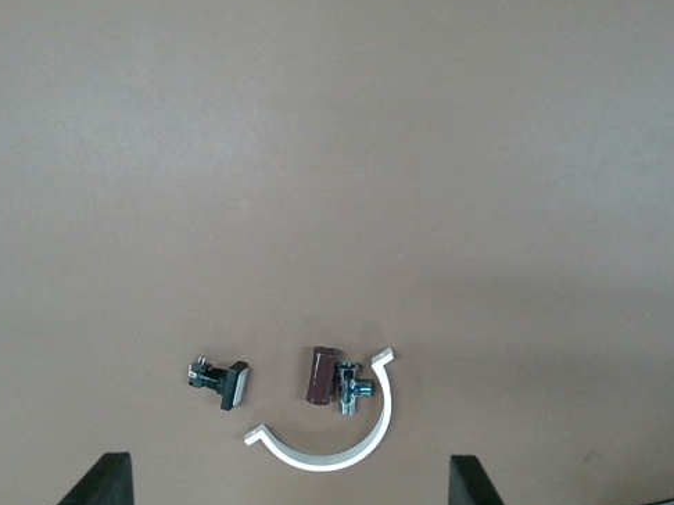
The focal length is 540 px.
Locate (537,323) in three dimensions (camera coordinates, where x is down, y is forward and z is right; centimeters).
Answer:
(8.1, 60.9, 22.6)

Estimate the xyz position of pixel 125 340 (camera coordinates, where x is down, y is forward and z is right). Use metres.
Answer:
(0.102, 0.612, -0.246)

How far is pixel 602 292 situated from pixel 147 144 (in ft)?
1.740

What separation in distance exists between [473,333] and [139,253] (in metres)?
0.389

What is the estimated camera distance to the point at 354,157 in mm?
590

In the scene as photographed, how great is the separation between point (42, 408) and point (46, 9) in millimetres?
450

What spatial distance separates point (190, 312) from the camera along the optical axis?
1.998 feet

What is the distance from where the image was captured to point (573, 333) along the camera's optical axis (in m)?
0.610

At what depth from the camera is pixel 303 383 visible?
2.023 ft

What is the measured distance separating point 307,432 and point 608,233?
40.7 centimetres

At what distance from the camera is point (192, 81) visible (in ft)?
1.911

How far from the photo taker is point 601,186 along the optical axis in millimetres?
593

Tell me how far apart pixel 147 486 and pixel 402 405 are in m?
0.324

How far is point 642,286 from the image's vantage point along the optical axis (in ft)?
1.981

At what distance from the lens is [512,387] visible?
2.021 feet

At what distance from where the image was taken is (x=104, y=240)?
601 millimetres

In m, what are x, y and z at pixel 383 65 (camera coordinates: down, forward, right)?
(-0.197, 0.580, 0.049)

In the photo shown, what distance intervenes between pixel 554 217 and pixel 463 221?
9.9cm
